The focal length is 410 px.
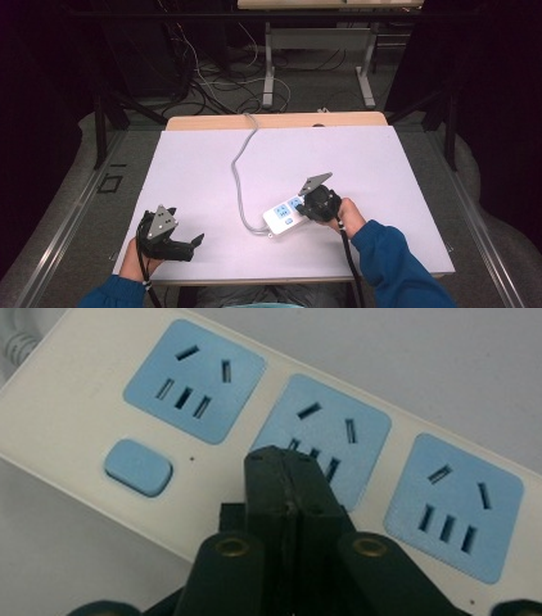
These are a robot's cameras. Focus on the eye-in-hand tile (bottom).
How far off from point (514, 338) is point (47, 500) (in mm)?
195

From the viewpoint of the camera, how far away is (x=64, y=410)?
0.377 ft

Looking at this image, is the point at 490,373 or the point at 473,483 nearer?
the point at 473,483

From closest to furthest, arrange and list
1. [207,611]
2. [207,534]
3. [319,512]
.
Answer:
1. [207,611]
2. [319,512]
3. [207,534]

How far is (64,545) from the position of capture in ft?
0.424

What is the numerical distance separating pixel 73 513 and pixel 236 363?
7.4cm

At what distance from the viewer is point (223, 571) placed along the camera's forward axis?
64 millimetres

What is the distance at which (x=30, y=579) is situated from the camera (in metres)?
0.125

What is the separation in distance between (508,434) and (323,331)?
0.270 ft

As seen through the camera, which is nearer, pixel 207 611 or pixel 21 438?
pixel 207 611

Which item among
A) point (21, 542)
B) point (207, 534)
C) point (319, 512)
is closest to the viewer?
point (319, 512)

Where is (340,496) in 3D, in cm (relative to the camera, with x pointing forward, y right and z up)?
(11.5, 1.9, -1.0)

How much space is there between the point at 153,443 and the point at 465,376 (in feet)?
0.421

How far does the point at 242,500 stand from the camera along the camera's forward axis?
111 millimetres

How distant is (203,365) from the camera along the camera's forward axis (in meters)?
0.124

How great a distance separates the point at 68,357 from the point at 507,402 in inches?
6.40

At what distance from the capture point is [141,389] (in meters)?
0.119

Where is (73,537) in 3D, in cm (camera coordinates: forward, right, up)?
(13.0, -6.6, -2.5)

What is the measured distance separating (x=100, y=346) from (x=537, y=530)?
0.458ft

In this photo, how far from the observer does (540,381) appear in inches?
6.79

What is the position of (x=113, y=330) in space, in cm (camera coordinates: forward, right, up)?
(12.6, -5.0, 4.2)

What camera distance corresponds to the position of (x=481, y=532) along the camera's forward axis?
0.383 feet
